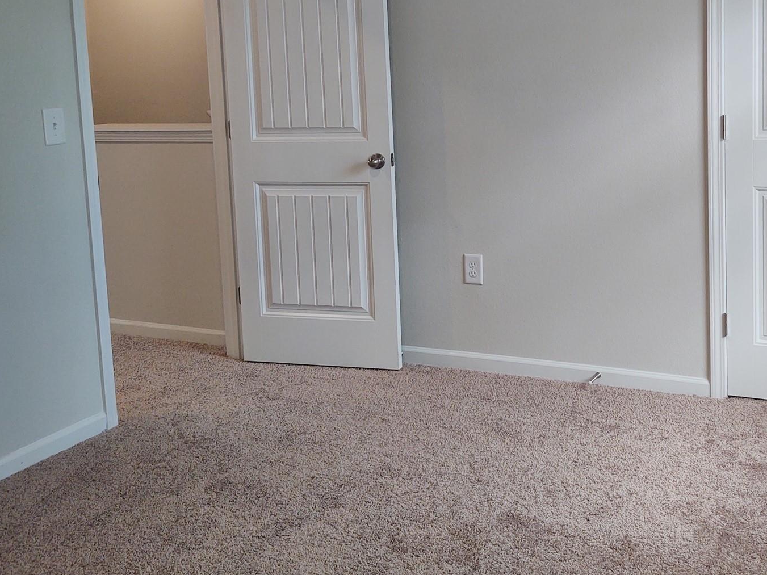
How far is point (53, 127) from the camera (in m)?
3.175
